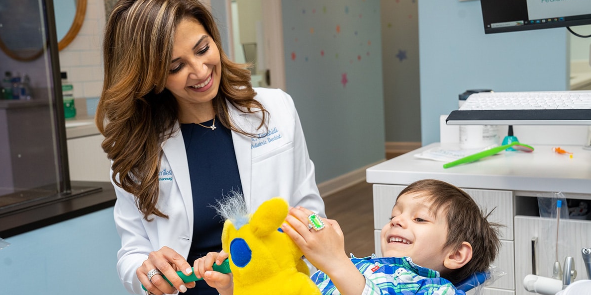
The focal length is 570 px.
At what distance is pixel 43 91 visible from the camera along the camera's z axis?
7.05 feet

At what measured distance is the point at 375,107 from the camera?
576 cm

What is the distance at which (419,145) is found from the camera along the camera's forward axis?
6452mm

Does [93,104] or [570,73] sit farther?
[93,104]

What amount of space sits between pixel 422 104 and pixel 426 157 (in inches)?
18.6

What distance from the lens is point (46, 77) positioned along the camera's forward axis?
2.15 metres

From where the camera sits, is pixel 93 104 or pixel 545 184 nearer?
pixel 545 184

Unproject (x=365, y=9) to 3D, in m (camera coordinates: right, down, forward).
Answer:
(0.68, -1.33, 5.48)

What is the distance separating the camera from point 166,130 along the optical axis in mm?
1363

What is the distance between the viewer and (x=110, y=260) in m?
2.13

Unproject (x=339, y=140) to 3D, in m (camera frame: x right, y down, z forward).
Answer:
(0.39, -0.06, 5.16)

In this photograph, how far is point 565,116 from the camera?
1368 mm

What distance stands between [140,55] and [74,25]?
2.46m

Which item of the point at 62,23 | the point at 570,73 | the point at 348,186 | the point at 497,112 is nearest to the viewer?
the point at 497,112

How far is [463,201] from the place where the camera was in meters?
1.20

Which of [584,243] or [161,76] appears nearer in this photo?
[161,76]

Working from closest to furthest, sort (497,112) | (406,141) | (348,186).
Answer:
1. (497,112)
2. (348,186)
3. (406,141)

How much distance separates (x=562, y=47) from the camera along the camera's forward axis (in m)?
2.07

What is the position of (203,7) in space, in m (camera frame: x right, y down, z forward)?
(-0.21, -0.32, 1.28)

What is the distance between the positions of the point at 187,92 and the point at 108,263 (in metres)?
1.14

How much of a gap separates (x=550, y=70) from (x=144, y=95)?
155 cm

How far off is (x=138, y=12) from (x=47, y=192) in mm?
1196

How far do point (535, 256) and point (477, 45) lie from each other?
0.97 m
